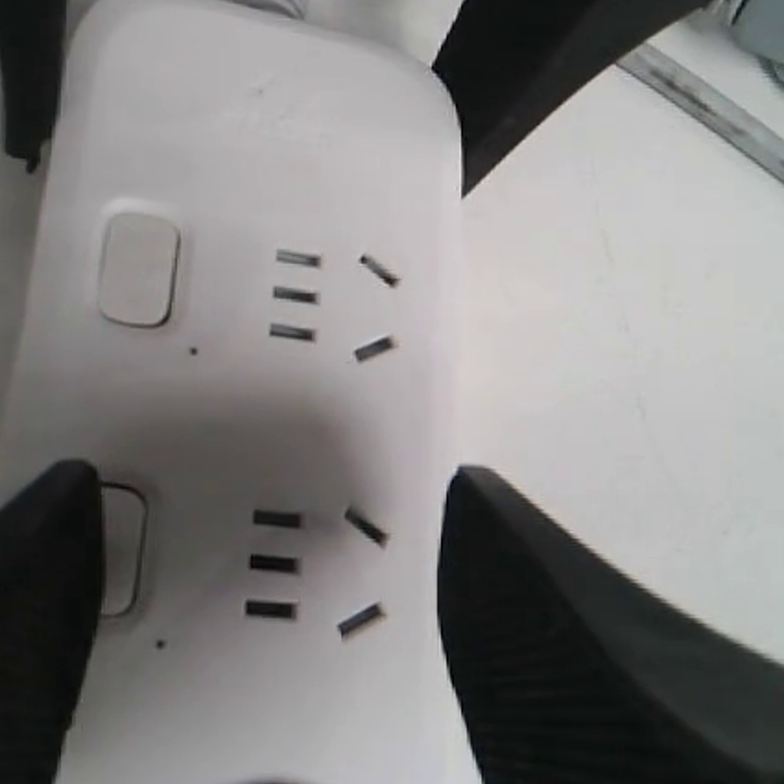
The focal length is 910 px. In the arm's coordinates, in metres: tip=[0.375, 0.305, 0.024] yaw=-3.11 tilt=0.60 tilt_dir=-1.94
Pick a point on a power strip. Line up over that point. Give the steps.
Power strip: pixel (238, 347)
Going straight down, the gripper lands at: (242, 569)
Gap right in the picture: about -0.001 m
Gap up in the picture: about 0.034 m
Picture right, in the arm's axes = (cos(yaw), sin(yaw)) = (cos(-3.11), sin(-3.11)) = (-1.000, -0.032)
Picture up, in the arm's axes = (-sin(yaw), cos(yaw)) = (0.032, -1.000)
Move = gap right * picture right + gap up * picture up = -0.001 * (-1.000, -0.032) + 0.034 * (0.032, -1.000) = (0.002, -0.034) m
New position = tip + move = (0.375, 0.305) + (0.002, -0.034) = (0.377, 0.271) m
Length of the move = sqrt(0.002^2 + (-0.034)^2) = 0.034 m
Lined up before moving (within 0.02 m)? 0.034 >= 0.02, so no
